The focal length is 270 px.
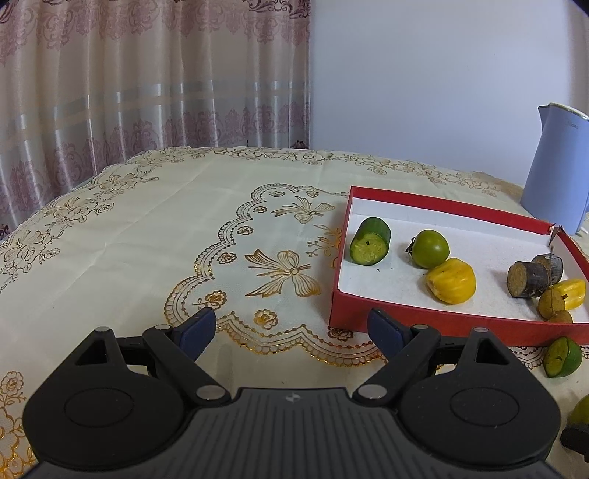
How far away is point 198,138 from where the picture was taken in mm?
882

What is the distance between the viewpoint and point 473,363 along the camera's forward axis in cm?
6.4

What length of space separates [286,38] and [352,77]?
1.117 ft

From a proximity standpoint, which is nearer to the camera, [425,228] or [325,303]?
[325,303]

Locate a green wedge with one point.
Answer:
(562, 356)

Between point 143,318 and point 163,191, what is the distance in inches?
10.15

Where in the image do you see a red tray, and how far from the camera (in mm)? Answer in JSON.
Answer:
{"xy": [461, 324], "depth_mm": 150}

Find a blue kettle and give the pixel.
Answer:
(558, 192)

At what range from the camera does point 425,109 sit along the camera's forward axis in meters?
0.927

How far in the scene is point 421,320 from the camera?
156 millimetres

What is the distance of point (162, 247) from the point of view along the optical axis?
0.261 meters

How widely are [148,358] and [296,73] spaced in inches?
51.67

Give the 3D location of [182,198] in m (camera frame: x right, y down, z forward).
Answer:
(-0.155, -0.066, 0.361)

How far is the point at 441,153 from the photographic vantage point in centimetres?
97.5

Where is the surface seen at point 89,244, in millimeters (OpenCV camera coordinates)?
(-238, -1, 259)

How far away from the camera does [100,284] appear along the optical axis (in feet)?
0.677

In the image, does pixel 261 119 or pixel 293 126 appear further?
pixel 293 126

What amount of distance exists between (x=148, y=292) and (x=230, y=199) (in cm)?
18.8

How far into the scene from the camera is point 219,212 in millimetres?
326

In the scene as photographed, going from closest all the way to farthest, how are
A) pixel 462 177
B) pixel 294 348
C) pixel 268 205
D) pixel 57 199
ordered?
pixel 294 348, pixel 268 205, pixel 57 199, pixel 462 177

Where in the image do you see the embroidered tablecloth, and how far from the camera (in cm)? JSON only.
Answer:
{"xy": [184, 240], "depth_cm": 27.2}
